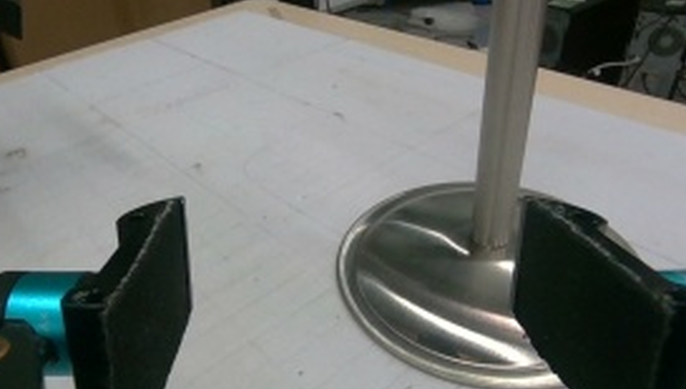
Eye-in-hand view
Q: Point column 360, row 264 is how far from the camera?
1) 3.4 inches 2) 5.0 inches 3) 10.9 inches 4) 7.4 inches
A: 3
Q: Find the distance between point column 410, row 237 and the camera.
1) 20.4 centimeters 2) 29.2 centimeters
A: 2
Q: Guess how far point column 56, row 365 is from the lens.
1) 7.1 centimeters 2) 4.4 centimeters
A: 1
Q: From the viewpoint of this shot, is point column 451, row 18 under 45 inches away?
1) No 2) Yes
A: 1
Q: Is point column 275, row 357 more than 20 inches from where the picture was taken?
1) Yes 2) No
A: 2
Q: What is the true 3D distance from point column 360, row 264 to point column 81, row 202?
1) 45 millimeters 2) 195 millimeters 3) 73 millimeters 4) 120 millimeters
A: 2
